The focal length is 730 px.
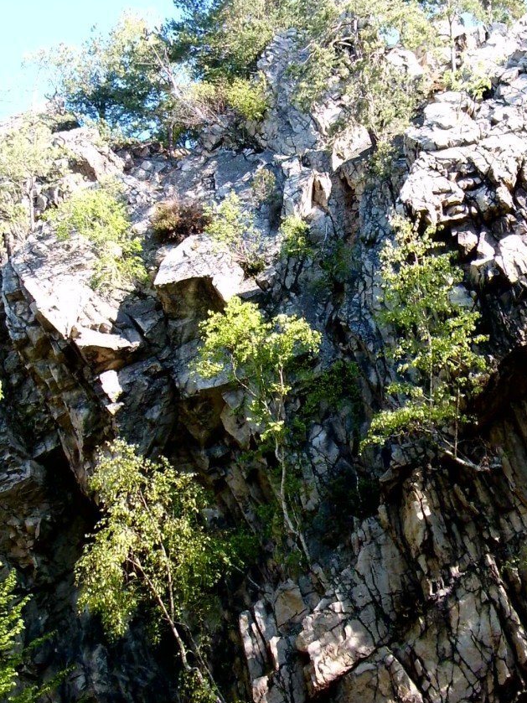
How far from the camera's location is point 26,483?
26.4 meters

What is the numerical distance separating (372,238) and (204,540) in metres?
9.74

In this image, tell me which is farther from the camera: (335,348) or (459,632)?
(335,348)

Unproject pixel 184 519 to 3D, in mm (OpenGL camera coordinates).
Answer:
(-2072, -4507, -19673)

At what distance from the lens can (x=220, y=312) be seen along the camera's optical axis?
2391cm

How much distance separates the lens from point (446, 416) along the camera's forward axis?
53.9 ft

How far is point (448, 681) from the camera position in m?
15.5

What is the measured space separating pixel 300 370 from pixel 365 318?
265 cm

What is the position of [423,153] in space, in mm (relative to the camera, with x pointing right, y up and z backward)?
(4598, 5652, -20638)

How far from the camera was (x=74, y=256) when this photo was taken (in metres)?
27.7

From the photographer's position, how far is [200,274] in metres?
25.0

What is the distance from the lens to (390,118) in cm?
2536

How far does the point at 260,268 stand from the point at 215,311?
2.16 metres

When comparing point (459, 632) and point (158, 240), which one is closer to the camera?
point (459, 632)

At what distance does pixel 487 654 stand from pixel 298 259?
13.8m

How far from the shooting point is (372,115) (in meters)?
26.1

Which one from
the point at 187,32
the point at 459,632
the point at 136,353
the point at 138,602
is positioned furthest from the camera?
the point at 187,32

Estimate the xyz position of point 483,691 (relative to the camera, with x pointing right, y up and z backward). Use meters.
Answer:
(4.71, -7.25, -15.18)

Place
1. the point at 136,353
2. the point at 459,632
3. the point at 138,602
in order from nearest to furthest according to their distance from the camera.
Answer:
the point at 459,632 → the point at 138,602 → the point at 136,353

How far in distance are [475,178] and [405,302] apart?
14.6 ft

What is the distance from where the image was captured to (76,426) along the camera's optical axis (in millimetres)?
25213

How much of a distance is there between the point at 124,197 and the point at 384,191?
14.4 m

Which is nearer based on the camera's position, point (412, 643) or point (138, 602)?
point (412, 643)
